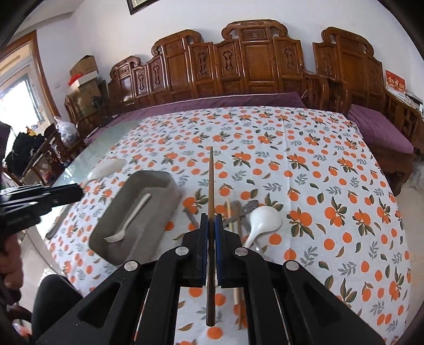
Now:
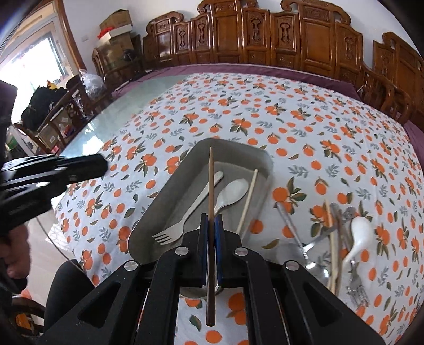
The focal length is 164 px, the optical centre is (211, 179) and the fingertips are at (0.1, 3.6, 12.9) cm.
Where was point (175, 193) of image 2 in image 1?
[118, 211]
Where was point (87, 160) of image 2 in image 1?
[66, 188]
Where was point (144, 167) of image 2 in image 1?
[104, 199]
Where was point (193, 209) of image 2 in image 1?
[129, 221]
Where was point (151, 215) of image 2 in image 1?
[101, 227]
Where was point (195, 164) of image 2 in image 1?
[132, 190]
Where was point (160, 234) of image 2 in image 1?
[109, 237]
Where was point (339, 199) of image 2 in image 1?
[242, 196]
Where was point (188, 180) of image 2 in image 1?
[128, 202]
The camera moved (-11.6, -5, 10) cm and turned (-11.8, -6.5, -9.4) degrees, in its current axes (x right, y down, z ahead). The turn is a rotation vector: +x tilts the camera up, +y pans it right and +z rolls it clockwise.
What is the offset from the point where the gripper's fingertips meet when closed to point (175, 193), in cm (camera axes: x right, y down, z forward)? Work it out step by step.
Match in image 1: (118, 211)
Lens distortion: too large to triangulate
Depth ≈ 24.2 cm
Right of the camera = (x - centre x) × depth / focal length = (175 - 211) × 24.2 / 164 = -5.3 cm
Down from the camera = (y - centre y) × depth / focal length = (193 - 179) × 24.2 / 164 = 2.1 cm
Offset = (right, down, depth) - fingertips = (-5.3, 2.1, 24.2) - (0.1, 3.6, 12.9) = (-5.4, -1.5, 11.3) cm
Between the fingers? no
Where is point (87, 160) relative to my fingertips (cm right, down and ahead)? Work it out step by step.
Match in image 1: (66, 188)
Lens distortion: too large to triangulate
Depth ≈ 11.4 cm
Right of the camera ≈ -11.0 cm
Down from the camera ≈ -1.6 cm
Offset = (right, down, depth) - fingertips = (-11.0, -1.6, 11.4) - (0.1, 3.6, 12.9) = (-11.1, -5.2, -1.5) cm
Between the fingers? no
